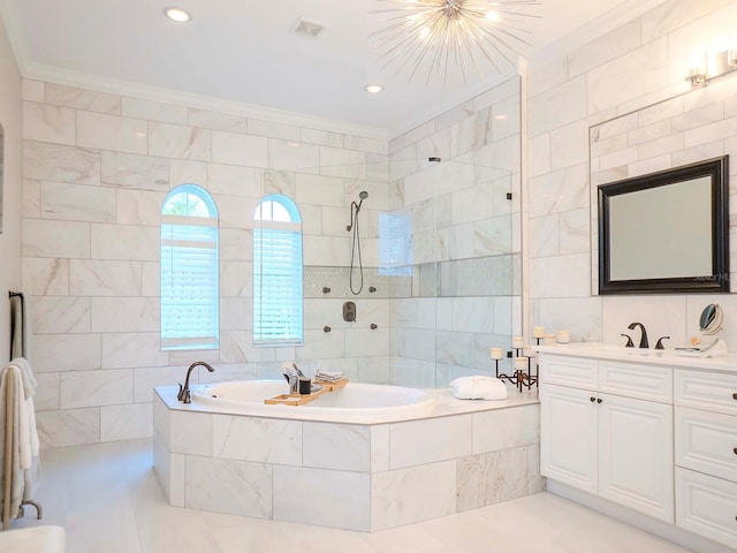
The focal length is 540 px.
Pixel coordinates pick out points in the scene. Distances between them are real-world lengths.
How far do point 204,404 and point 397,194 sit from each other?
2.00 metres

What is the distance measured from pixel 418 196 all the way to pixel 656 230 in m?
1.62

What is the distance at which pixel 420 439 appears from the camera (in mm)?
2834

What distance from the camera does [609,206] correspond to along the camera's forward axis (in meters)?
3.27

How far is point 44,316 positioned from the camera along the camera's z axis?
13.4ft

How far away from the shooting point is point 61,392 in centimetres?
414

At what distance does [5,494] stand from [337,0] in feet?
10.2

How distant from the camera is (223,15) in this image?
132 inches

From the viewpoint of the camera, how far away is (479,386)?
3291 millimetres

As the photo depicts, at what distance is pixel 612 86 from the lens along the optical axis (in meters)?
3.28

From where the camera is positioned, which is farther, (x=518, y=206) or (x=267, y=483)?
(x=518, y=206)

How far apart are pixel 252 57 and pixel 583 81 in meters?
2.30

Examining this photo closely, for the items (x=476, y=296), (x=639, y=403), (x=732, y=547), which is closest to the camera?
(x=732, y=547)

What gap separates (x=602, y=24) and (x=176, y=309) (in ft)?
12.6

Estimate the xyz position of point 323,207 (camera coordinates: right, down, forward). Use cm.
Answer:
(-34, -51, 402)

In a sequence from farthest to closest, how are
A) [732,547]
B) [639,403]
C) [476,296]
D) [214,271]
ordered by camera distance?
[214,271] → [476,296] → [639,403] → [732,547]

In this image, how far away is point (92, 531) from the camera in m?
2.67

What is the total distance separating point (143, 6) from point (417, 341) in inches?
112

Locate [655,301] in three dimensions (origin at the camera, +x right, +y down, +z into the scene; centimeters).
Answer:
(160, 14, 300)

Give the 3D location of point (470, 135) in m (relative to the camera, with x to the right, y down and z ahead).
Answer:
(0.85, -1.17, 4.45)

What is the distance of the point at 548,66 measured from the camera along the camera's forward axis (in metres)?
3.75

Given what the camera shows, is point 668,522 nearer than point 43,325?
Yes

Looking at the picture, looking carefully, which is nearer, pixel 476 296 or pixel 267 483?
pixel 267 483
